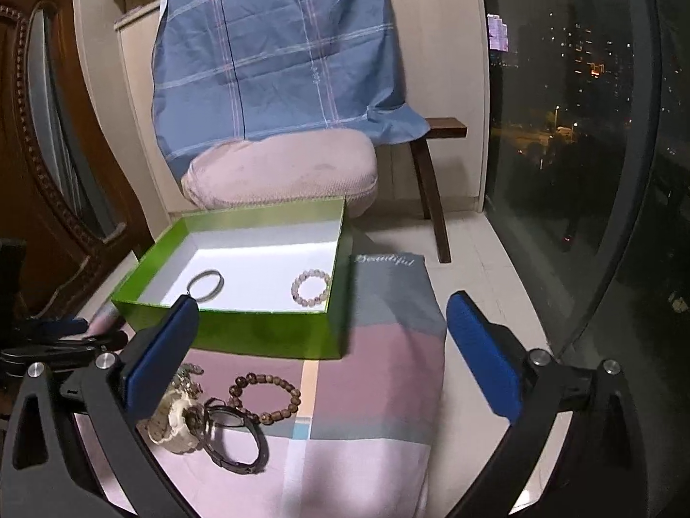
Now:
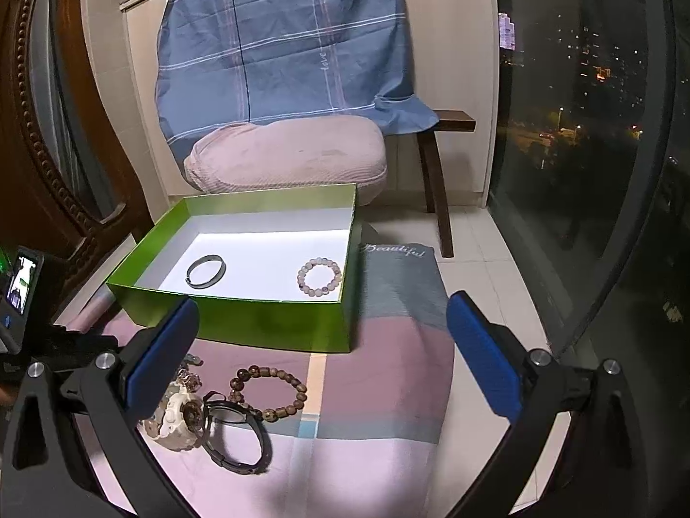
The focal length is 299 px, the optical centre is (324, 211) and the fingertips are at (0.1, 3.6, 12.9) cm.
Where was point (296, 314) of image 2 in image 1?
[290, 323]
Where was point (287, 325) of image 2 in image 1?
[281, 334]
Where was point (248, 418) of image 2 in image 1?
[246, 422]
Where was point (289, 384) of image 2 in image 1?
[283, 389]
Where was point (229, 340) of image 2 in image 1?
[227, 350]
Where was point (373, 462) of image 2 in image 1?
[364, 462]
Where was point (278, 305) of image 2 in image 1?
[272, 316]
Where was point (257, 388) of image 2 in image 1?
[254, 393]
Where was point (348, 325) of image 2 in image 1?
[338, 333]
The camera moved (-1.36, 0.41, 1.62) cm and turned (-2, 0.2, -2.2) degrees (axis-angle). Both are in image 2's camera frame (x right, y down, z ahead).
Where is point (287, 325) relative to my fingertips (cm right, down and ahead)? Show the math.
In image 1: (281, 334)
Lens distortion: too large to triangulate
Depth by eye ~ 24.0 cm
Right of the camera ~ -3.1 cm
Down from the camera ~ 9.7 cm
Offset = (right, down, depth) - fingertips = (-3.1, 9.7, 24.0) - (0.1, 3.6, 12.9) = (-3.2, 6.1, 11.1) cm
Would the fingertips close on that exact spot? no
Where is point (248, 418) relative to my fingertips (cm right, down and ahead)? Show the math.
In image 1: (246, 422)
Lens distortion: too large to triangulate
Depth by eye ~ 19.3 cm
Right of the camera ~ -6.1 cm
Down from the camera ~ 16.7 cm
Offset = (right, down, depth) - fingertips = (-6.1, 16.7, 19.3) - (0.1, 3.6, 12.9) = (-6.2, 13.1, 6.4) cm
Would the fingertips close on that exact spot? no
